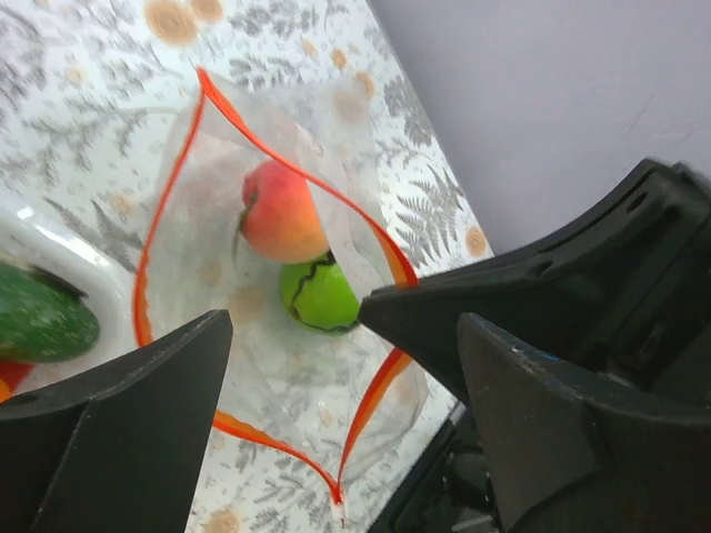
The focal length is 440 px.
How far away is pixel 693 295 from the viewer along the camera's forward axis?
0.12 meters

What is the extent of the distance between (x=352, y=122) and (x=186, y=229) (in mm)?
218

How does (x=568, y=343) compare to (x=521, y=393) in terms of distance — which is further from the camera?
(x=568, y=343)

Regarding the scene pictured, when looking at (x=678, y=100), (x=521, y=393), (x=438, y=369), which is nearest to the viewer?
(x=521, y=393)

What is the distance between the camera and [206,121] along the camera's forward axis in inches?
14.26

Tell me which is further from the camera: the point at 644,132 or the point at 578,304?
the point at 644,132

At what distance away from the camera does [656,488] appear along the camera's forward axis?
5.8 cm

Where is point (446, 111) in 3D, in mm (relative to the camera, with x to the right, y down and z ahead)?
(126, -201, 550)

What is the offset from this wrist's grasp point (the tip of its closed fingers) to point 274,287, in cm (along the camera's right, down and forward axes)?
(-6.1, -0.4, 23.1)

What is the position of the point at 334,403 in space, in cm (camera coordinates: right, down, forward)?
(-1.1, 12.3, 40.2)

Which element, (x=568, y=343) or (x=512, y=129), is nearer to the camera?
(x=568, y=343)

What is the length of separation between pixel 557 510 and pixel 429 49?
54.2 centimetres

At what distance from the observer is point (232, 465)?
338 millimetres

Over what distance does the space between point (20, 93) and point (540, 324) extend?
34.4 cm

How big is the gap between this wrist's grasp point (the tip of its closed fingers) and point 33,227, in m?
0.15

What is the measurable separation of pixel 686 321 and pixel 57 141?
357mm

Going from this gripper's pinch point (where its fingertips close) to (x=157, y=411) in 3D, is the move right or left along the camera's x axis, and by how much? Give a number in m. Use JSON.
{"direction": "left", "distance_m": 0.040}

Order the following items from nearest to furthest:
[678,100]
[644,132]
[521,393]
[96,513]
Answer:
1. [96,513]
2. [521,393]
3. [678,100]
4. [644,132]

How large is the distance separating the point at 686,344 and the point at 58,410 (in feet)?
0.48

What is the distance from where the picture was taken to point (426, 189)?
0.52 metres

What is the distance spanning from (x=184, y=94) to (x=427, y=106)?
320 mm

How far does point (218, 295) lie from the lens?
0.35m

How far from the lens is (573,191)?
1.668ft

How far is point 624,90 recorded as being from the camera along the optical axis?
1.393 feet

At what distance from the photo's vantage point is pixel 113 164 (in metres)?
0.32

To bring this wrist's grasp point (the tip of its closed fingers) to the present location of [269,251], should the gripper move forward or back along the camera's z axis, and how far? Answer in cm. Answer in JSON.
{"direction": "forward", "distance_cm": 16.5}

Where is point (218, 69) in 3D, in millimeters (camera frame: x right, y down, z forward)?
(-112, -175, 376)
